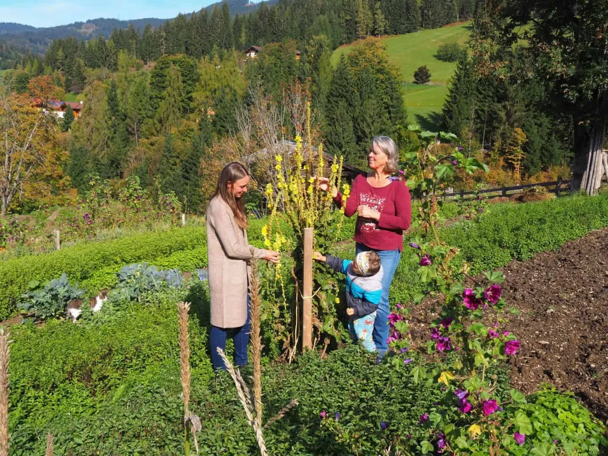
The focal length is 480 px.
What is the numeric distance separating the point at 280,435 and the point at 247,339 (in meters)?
1.30

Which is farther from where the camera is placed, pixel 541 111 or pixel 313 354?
pixel 541 111

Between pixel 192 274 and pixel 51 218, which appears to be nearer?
pixel 192 274

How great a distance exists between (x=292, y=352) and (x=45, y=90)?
30.0 meters

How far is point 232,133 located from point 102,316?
111 feet

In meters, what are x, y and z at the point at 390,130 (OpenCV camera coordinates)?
(7.46, -8.45, 41.66)

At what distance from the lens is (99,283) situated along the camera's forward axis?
7750 mm

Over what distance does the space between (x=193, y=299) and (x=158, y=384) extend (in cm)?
169

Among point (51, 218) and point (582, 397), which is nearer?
point (582, 397)

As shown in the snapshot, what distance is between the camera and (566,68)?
12953 mm

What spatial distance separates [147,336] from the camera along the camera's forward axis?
4.43 meters

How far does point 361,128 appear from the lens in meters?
40.9

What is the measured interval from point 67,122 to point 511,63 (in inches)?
2584

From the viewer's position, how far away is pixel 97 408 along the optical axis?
3.68 m

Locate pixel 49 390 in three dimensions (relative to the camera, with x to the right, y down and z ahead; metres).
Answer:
(-2.01, 1.28, 3.80)

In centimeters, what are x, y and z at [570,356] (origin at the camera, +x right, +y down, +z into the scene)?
(254, 122, 459)

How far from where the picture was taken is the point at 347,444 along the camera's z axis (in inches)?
108

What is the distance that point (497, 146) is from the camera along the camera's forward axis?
3928 centimetres

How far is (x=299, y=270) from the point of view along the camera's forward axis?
4199mm

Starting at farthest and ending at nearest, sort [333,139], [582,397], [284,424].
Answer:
[333,139]
[582,397]
[284,424]

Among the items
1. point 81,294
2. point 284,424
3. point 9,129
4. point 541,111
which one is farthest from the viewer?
point 9,129

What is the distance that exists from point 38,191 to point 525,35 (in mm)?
21016

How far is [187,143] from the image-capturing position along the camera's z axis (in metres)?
48.3
